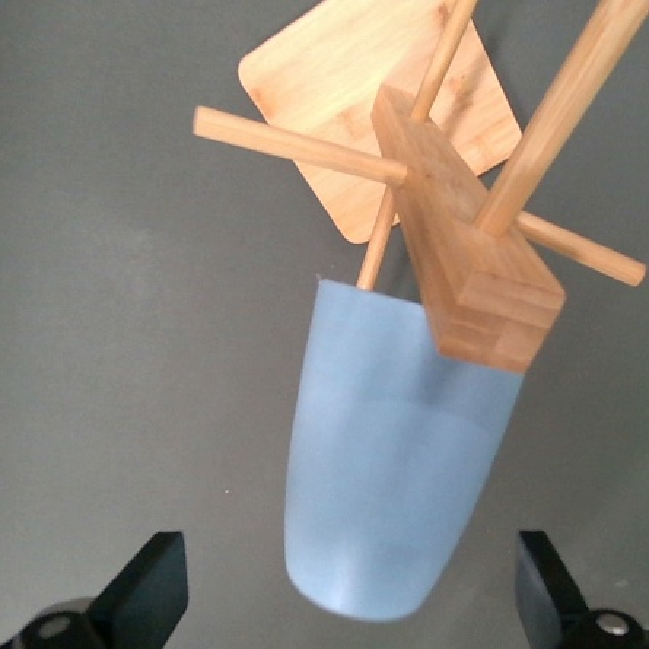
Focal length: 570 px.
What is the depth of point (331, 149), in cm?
22.3
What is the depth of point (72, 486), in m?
0.609
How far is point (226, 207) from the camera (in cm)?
46.2
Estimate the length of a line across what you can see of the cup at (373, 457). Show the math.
Physical span ≈ 7.1 cm
Opposite edges: (291, 435), (483, 488)
Span in pixels = √((483 - 291)² + (488 - 435)²) = 199 px
